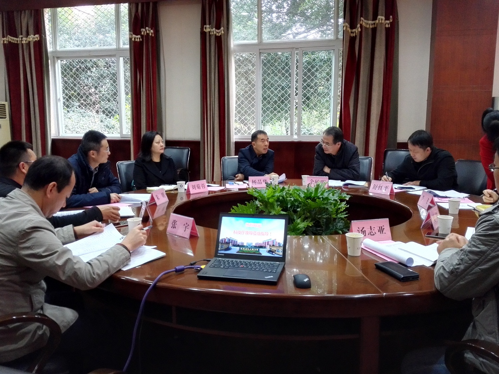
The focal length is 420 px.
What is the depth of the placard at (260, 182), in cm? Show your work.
Edge pixels: (248, 181), (270, 181)
Real size ≈ 20.9 cm
Apparent size = 270 - 248 = 22 px
Distance from the camera = focal length * real size / apparent size = 420 * 20.9 / 22 = 399.0 cm
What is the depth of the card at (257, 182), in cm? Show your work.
Edge pixels: (248, 181), (270, 180)
Real size ≈ 21.1 cm
Apparent size = sqrt((270 - 248)^2 + (181 - 180)^2) = 22 px
Distance from the camera = focal length * real size / apparent size = 420 * 21.1 / 22 = 402.8 cm
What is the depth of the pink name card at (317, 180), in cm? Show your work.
Edge pixels: (306, 181), (328, 181)
Real size ≈ 20.8 cm
Apparent size = 328 - 306 = 22 px
Distance from the camera = focal length * real size / apparent size = 420 * 20.8 / 22 = 397.1 cm
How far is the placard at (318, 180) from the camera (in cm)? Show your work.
Edge pixels: (306, 181), (328, 182)
Real size ≈ 20.8 cm
Apparent size = sqrt((328 - 306)^2 + (182 - 181)^2) = 22 px
Distance from the camera = focal length * real size / apparent size = 420 * 20.8 / 22 = 397.1 cm
